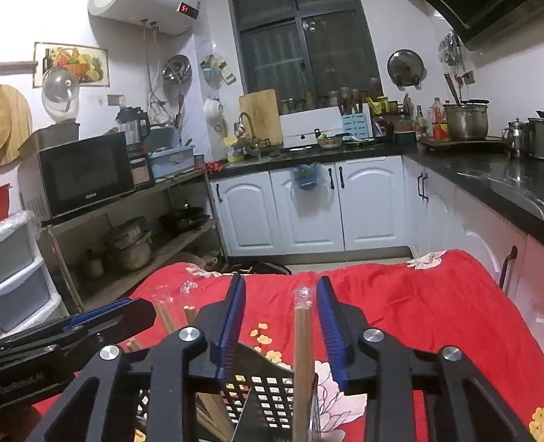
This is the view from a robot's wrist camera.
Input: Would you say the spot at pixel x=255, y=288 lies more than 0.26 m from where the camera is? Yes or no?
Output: Yes.
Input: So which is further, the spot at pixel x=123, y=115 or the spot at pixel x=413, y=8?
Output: spot at pixel x=413, y=8
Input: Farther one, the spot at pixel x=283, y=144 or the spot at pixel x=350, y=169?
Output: spot at pixel x=283, y=144
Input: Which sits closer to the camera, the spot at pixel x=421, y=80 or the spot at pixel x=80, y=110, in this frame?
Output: spot at pixel x=80, y=110
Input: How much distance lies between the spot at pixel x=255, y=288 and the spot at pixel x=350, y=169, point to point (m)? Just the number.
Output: 1.17
